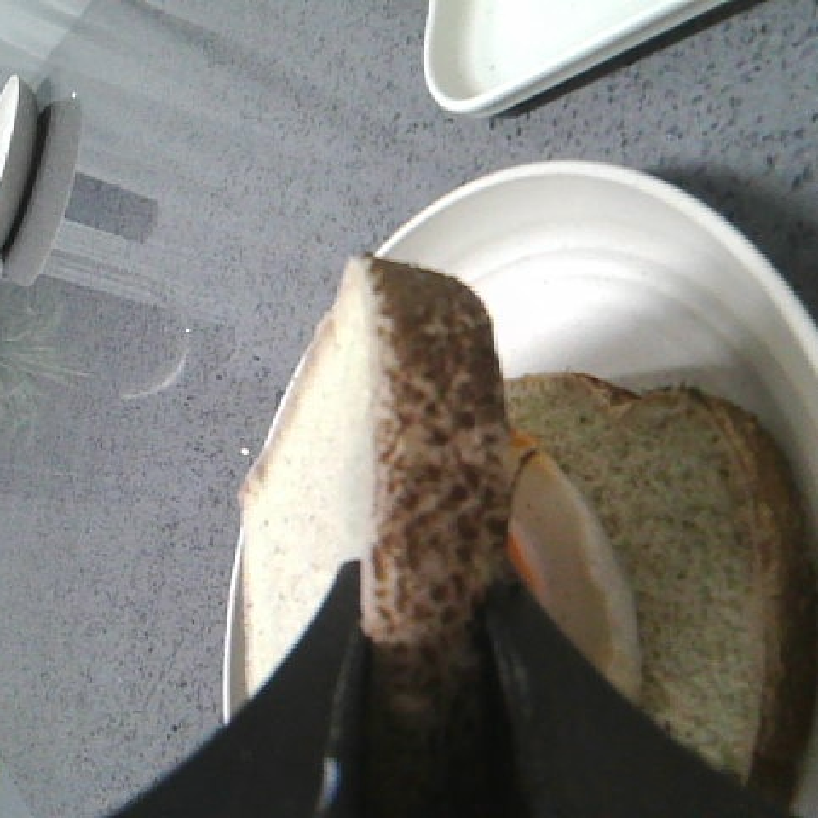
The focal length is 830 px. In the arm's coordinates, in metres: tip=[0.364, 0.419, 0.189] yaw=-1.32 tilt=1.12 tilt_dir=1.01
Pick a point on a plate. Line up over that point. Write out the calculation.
Plate: at (604, 273)
Where the gripper would land: (664, 625)
Error right in the image ≈ -0.013 m
Error up in the image ≈ 0.078 m
Image right, in the arm's axes = (cos(yaw), sin(yaw)) = (cos(-1.32), sin(-1.32)) = (0.248, -0.969)
Image up, in the arm's axes = (-sin(yaw), cos(yaw)) = (0.969, 0.248)
Move = error right × image right + error up × image up = -0.013 × (0.248, -0.969) + 0.078 × (0.969, 0.248) = (0.072, 0.032) m
Target = tip + move = (0.364, 0.419) + (0.072, 0.032) = (0.436, 0.451) m
Distance to move = √(0.072² + 0.032²) = 0.079 m
Lined up already (within 0.02 m)? 0.079 ≥ 0.02, so no
